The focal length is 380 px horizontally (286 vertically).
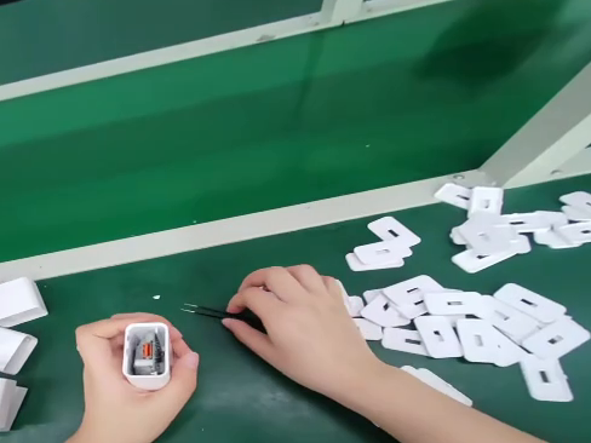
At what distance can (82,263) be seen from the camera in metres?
0.37

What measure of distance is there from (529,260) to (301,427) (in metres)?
0.29

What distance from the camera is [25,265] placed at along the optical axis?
1.171 feet

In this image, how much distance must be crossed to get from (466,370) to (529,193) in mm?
255

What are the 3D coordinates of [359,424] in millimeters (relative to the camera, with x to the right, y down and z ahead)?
(58, 210, 303)

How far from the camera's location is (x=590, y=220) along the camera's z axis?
50.0 centimetres

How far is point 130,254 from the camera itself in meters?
0.39

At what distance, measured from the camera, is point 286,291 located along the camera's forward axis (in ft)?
1.05

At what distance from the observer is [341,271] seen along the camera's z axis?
16.39 inches

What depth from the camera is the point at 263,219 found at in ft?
1.46

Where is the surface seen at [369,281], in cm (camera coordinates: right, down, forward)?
(6.9, 7.6, 40.9)

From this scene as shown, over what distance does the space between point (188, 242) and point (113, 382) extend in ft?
0.77

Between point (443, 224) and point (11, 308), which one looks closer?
point (11, 308)

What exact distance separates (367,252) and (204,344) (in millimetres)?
201

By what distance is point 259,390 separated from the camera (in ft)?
1.01

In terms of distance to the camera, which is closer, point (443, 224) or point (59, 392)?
point (59, 392)

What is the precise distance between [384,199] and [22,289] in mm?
394

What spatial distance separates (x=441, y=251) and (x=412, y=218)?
0.06 metres

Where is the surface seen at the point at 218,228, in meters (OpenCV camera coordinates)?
(-0.078, 0.006, 0.429)

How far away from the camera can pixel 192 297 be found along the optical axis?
36.0 centimetres
